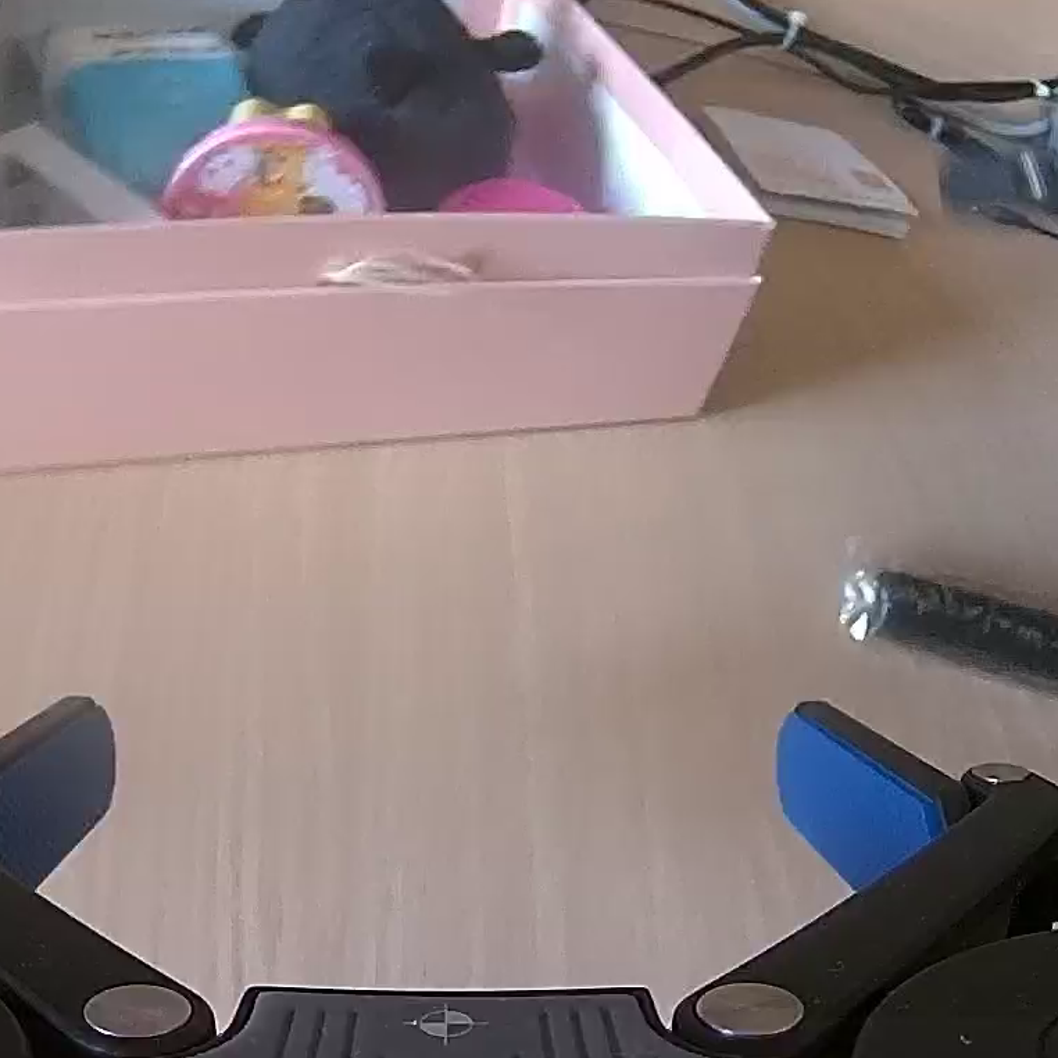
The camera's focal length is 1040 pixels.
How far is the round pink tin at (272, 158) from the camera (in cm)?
25.1
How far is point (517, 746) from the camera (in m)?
0.216
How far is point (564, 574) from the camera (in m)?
0.251
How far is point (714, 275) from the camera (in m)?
0.256
